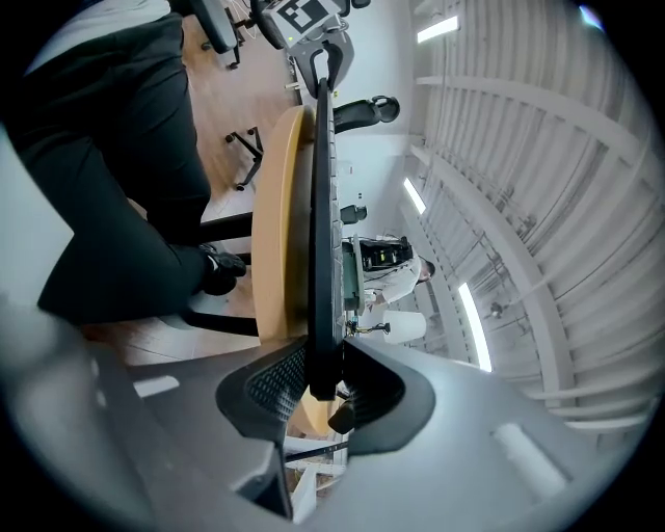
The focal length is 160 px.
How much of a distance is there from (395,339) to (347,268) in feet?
1.266

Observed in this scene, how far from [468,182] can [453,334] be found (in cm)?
282.4

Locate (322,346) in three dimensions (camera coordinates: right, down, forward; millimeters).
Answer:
(-6, 55, 92)

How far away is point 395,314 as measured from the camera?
69.8 cm

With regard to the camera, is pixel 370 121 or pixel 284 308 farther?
pixel 370 121

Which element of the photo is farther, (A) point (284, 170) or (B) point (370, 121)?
(B) point (370, 121)

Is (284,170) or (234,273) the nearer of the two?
(284,170)

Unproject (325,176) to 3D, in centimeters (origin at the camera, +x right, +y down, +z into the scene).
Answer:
(-0.5, -6.5, 11.3)

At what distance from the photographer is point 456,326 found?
2498 millimetres

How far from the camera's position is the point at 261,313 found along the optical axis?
0.332 feet

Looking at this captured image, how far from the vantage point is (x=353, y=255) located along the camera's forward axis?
0.729 metres

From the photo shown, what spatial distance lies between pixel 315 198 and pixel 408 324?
2.411 ft

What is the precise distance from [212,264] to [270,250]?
619 millimetres

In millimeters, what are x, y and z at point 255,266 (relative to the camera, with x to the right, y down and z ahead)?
(-54, 4, 104)

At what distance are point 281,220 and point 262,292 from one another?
0.052m

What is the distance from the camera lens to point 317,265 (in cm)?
10.1

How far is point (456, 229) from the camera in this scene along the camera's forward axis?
2.597 m

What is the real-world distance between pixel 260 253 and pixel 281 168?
70 millimetres

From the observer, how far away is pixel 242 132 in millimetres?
1069

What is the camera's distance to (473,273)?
2.206 meters

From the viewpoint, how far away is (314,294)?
0.321ft
